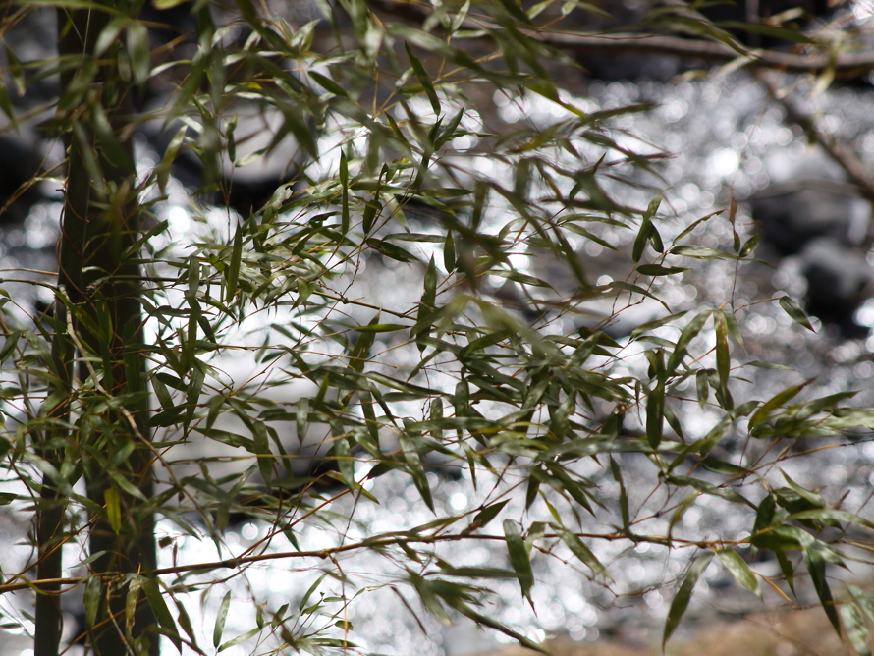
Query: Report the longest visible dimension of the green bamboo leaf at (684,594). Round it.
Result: Roughly 9 cm.
